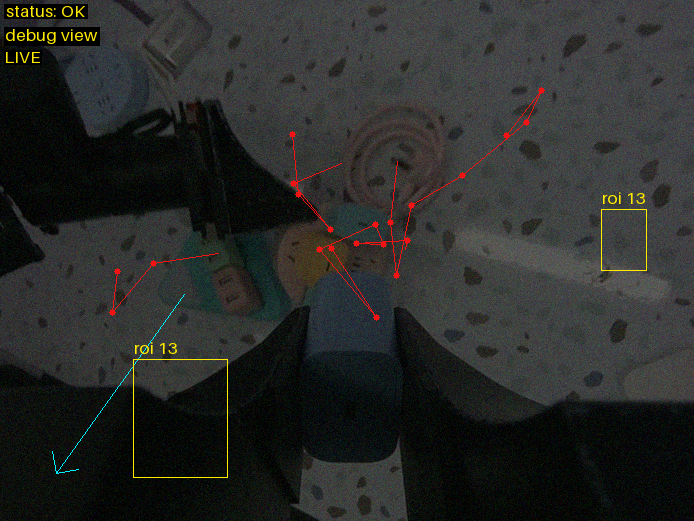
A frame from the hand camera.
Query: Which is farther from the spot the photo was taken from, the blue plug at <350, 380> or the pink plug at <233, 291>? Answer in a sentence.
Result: From the camera's viewpoint, the farther of the blue plug at <350, 380> and the pink plug at <233, 291> is the pink plug.
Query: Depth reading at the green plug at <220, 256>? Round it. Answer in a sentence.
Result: The green plug at <220, 256> appears at a camera distance of 0.39m.
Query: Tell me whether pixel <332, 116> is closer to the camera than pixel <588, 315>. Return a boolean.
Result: false
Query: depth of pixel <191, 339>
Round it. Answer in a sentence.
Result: The distance between the lens and pixel <191, 339> is 0.48m.
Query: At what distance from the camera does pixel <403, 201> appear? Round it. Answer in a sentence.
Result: Measured from the camera, pixel <403, 201> is 0.41m away.
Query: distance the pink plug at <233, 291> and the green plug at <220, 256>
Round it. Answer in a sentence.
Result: distance from the pink plug at <233, 291> to the green plug at <220, 256> is roughly 0.03m
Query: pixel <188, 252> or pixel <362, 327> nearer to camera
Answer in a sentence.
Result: For pixel <188, 252> versus pixel <362, 327>, closer to the camera is pixel <362, 327>.
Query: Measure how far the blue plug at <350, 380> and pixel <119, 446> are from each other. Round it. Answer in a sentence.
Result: The blue plug at <350, 380> and pixel <119, 446> sit about 0.07m from each other.
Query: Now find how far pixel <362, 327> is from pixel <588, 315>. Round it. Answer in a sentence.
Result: Measured in 3D, the distance from pixel <588, 315> to pixel <362, 327> is 0.32m.
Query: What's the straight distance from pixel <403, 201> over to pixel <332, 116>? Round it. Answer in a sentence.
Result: From pixel <403, 201> to pixel <332, 116> it is 0.12m.
